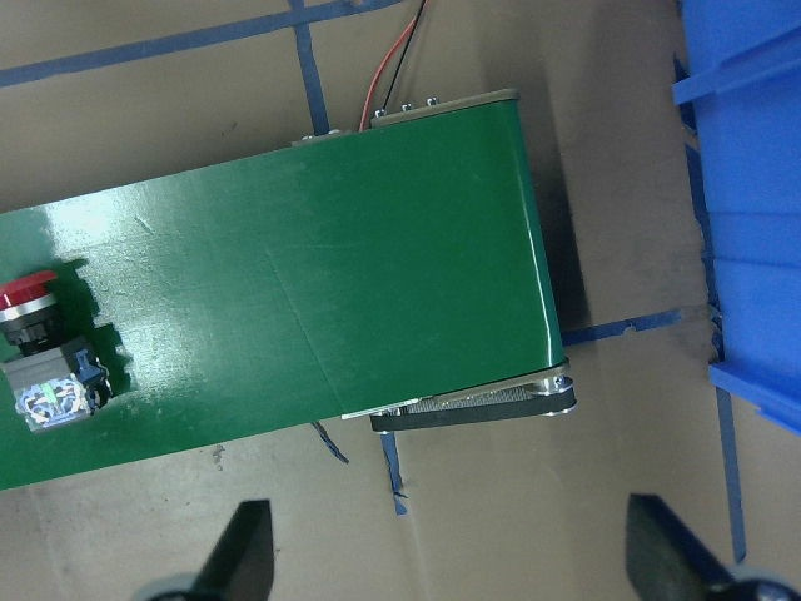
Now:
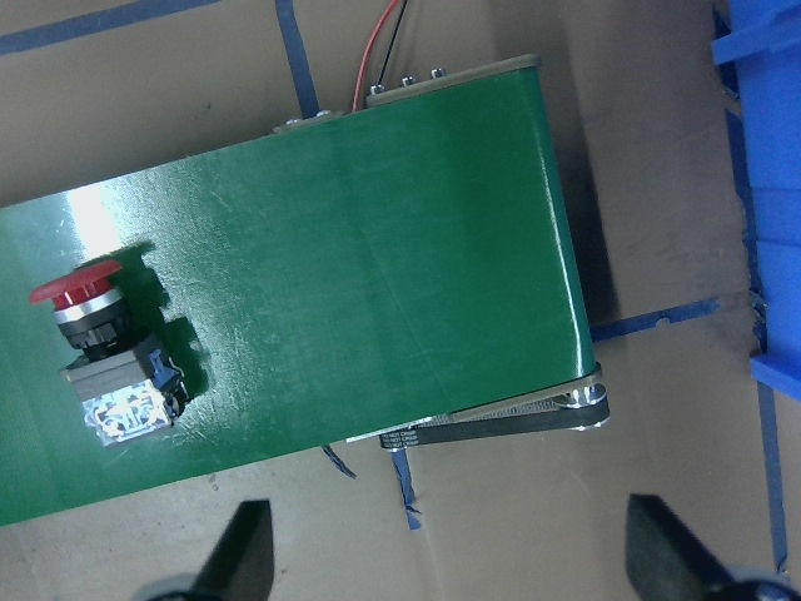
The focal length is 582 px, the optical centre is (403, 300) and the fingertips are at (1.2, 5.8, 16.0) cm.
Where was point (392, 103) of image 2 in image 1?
[391, 125]
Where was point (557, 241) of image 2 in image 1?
[531, 247]
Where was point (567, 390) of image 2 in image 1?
[538, 378]
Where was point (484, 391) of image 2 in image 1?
[459, 377]
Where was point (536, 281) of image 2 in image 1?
[511, 280]
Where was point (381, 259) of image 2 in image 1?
[361, 264]
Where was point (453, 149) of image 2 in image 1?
[439, 167]
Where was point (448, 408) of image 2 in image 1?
[425, 393]
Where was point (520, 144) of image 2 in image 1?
[499, 165]
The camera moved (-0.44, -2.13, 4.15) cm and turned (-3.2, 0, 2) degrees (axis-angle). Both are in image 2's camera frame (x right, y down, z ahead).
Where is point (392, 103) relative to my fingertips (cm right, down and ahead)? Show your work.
Match in image 1: (391, 125)
Lens distortion: small
Corrected for the turn = (391, 125) rotated by (3.2, 0, -2) degrees = (384, 89)
Shift in y = 89 - 103 = -14 px
Pixels from centre = 89 - 300 = -211 px
Depth = (focal length * move down - pixels from centre * move ahead) / shift = (582 * (-2.13) - (-211) * 4.15) / (-14) = (-1239.66 - (-875.65)) / (-14) = -364.01 / (-14) = 26.0 cm
Right of the camera = (x - centre x) * depth / focal length = (392 - 403) * 26.0 / 582 = -0.5 cm
Down from the camera = (y - centre y) * depth / focal length = (103 - 300) * 26.0 / 582 = -8.8 cm
Offset = (right, down, depth) - fingertips = (-0.5, -8.8, 26.0) - (1.2, 5.8, 16.0) = (-1.7, -14.6, 10.0) cm
If I closed now, would that point be between the fingertips? no
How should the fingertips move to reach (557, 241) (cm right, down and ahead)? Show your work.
Match in image 1: (531, 247)
Lens distortion: small
Corrected for the turn = (531, 247) rotated by (3.2, 0, -2) degrees = (529, 210)
Shift in y = 210 - 241 = -31 px
Pixels from centre = 210 - 300 = -90 px
Depth = (focal length * move down - pixels from centre * move ahead) / shift = (582 * (-2.13) - (-90) * 4.15) / (-31) = (-1239.66 - (-373.5)) / (-31) = -866.16 / (-31) = 27.9 cm
Right of the camera = (x - centre x) * depth / focal length = (557 - 403) * 27.9 / 582 = 7.4 cm
Down from the camera = (y - centre y) * depth / focal length = (241 - 300) * 27.9 / 582 = -2.8 cm
Offset = (right, down, depth) - fingertips = (7.4, -2.8, 27.9) - (1.2, 5.8, 16.0) = (6.2, -8.6, 11.9) cm
If I closed now, would that point be between the fingertips? no
